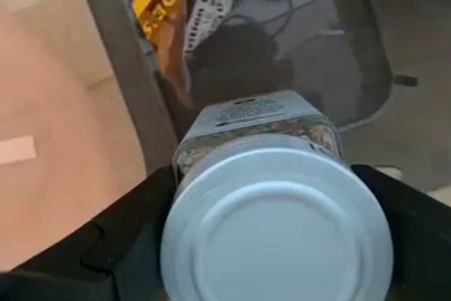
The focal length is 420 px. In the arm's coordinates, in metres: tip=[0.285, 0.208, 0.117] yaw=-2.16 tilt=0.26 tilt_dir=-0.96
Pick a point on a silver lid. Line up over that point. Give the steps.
Silver lid: pixel (271, 226)
Where the gripper would land: (261, 179)
Gap right in the image ≈ -0.005 m (measured in the arm's xy plane; from this camera angle, the point appears right of the landing spot)
Gap up in the image ≈ 0.002 m
Image right, in the arm's axes = (cos(yaw), sin(yaw)) = (cos(-2.16), sin(-2.16)) = (-0.556, -0.831)
Image up, in the arm's axes = (-sin(yaw), cos(yaw)) = (0.831, -0.556)
Move = gap right × image right + gap up × image up = -0.005 × (-0.556, -0.831) + 0.002 × (0.831, -0.556) = (0.004, 0.003) m
Target = tip + move = (0.285, 0.208) + (0.004, 0.003) = (0.289, 0.211) m
Length of the move = √(0.004² + 0.003²) = 0.005 m
Already lined up (within 0.02 m)? 0.005 < 0.02, so yes
